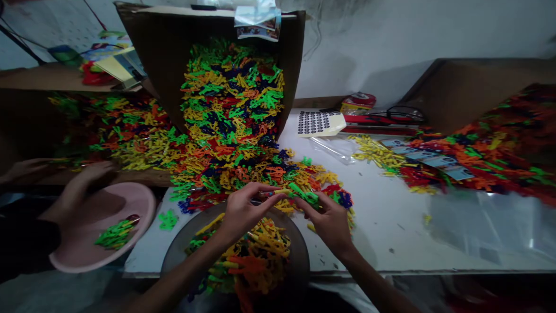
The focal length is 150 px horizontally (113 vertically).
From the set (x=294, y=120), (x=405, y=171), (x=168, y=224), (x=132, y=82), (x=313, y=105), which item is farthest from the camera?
(x=313, y=105)

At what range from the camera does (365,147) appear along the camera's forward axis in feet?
2.772

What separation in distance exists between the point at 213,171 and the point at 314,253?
483 mm

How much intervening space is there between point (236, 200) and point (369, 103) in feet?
3.820

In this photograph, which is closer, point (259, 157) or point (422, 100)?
point (259, 157)

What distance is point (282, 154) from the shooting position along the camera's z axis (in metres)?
0.750

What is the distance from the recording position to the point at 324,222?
0.864ft

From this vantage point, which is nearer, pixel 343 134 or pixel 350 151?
pixel 350 151

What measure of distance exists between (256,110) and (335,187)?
561mm

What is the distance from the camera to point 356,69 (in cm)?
105.4

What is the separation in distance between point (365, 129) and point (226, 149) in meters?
0.799

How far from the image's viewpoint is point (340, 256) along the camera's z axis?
0.247m

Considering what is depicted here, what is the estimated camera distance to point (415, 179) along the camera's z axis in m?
0.691

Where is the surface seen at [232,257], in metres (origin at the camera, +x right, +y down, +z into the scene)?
(-0.104, 0.305, 0.328)

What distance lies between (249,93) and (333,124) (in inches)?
20.42

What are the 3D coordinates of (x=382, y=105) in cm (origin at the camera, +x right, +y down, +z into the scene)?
(71.5, -46.4, 110.8)

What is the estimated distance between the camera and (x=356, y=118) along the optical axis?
919mm

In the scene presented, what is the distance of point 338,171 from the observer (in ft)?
2.311

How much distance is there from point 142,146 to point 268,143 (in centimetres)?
60.0

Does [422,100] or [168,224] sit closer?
[168,224]

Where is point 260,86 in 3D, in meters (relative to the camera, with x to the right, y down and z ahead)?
(-0.080, -0.414, 0.661)

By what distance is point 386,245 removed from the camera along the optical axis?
0.488 meters

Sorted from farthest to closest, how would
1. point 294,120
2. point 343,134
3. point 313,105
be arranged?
point 313,105 → point 294,120 → point 343,134
